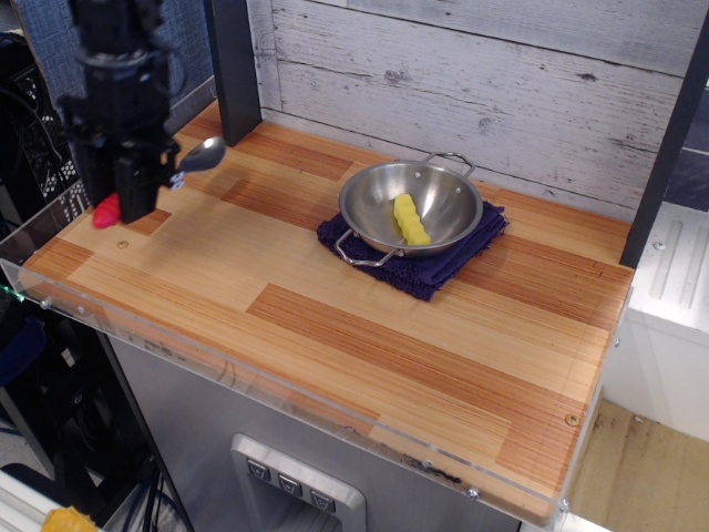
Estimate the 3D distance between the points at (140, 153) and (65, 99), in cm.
7.3
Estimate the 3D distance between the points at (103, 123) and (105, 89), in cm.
2.4
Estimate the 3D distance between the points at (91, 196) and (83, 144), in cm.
3.8
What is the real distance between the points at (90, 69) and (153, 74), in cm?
3.7
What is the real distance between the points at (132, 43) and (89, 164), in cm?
8.9
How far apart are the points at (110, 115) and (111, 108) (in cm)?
0.6
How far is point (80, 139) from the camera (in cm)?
43.4
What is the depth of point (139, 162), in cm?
42.2
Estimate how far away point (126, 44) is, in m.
0.390
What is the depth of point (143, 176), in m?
0.430
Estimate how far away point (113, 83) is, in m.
0.398
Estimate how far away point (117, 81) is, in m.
0.398
